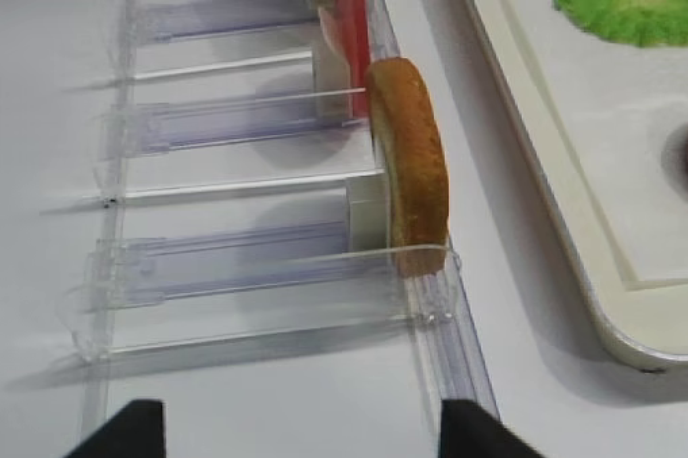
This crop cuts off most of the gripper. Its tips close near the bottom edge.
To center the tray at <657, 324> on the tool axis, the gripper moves 167 mm right and 57 mm down.
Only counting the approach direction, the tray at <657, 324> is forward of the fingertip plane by 179 mm.
